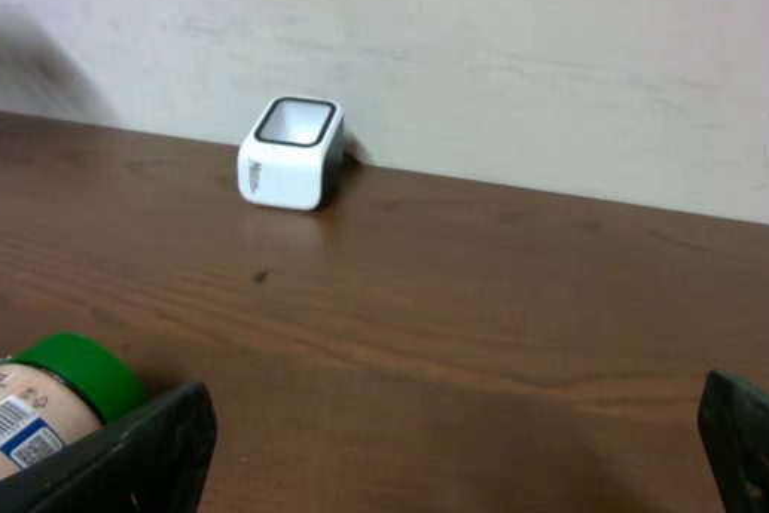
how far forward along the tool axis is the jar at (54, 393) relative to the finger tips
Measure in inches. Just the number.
3.6
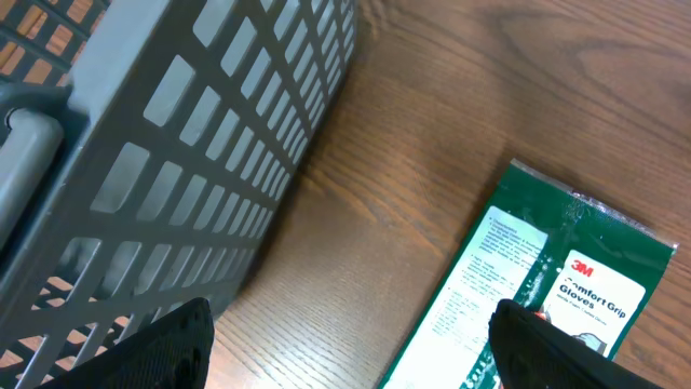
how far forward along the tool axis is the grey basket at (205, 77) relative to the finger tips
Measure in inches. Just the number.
3.6
